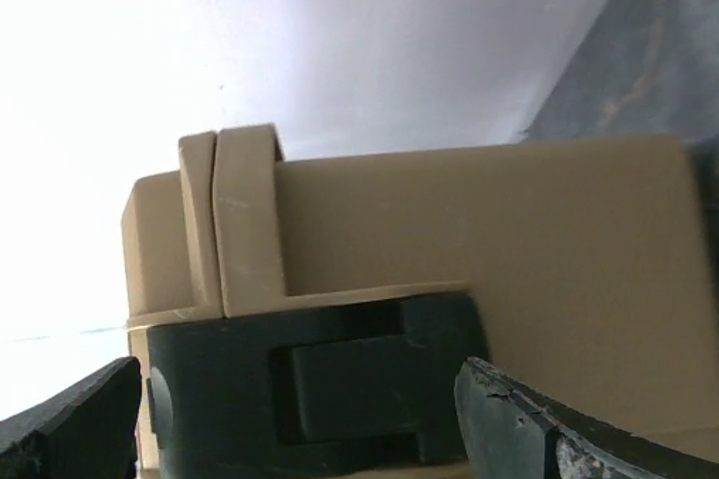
Check whether the black side latch lies right of the TCP. Format: JSON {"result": true}
what is distance of the black side latch to the camera
(Unit: meters) Roughly is fine. Format: JSON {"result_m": 0.17}
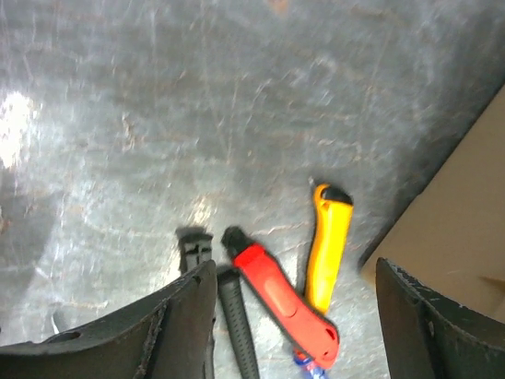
Check whether the ribbed black carry handle near (228, 278) lies right of the TCP. Format: JSON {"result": false}
what is distance of the ribbed black carry handle near (228, 278) to the camera
(Unit: meters) Roughly is fine. Format: JSON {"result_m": 0.28}
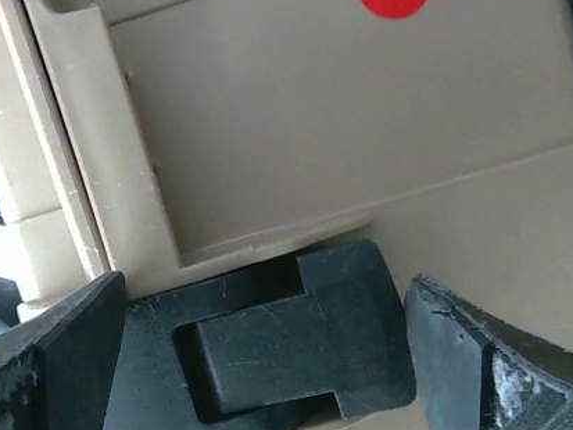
what is distance of the black side latch near (232, 357) to the camera
(Unit: meters) Roughly is fine. Format: JSON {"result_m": 0.15}
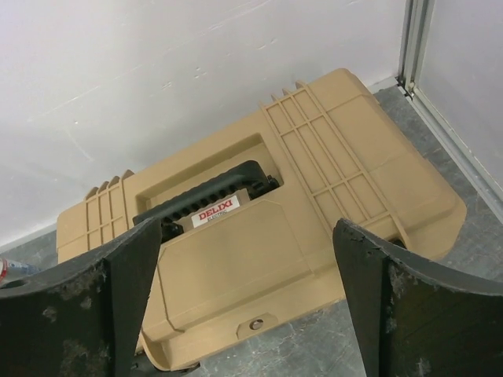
what is distance of the ribbed black carry handle to the camera
(Unit: meters) Roughly is fine. Format: JSON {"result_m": 0.28}
